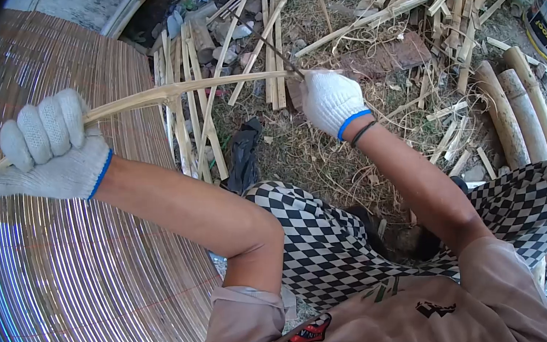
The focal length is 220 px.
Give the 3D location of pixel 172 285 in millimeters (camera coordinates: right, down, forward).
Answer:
(-292, 313, 520)

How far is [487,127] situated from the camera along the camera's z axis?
0.46m

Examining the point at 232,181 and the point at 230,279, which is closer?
the point at 230,279

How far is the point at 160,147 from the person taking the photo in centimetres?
76.9

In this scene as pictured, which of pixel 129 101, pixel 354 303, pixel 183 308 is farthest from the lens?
pixel 183 308

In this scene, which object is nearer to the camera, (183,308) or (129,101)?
(129,101)

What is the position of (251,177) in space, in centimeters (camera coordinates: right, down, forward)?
(-7.4, 2.2, 75.5)

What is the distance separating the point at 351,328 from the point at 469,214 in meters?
0.22

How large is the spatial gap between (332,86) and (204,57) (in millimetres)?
873

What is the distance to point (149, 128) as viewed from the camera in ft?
2.47

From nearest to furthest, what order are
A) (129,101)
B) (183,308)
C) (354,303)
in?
(129,101) → (354,303) → (183,308)

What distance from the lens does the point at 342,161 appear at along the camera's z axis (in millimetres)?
664

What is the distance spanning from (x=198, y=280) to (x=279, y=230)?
1.453 feet

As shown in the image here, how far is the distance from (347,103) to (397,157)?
0.350ft

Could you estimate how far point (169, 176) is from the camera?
0.23 m

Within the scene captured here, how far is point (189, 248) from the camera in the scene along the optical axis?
2.148ft

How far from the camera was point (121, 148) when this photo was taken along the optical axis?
1.952 ft

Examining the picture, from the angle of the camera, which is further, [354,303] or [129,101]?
[354,303]

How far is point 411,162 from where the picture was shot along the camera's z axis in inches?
10.36

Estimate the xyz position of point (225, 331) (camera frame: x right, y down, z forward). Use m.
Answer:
(-0.064, 0.187, 0.209)

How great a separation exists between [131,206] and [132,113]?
681mm

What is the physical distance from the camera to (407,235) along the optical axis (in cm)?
57.2

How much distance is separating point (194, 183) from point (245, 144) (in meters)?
0.38
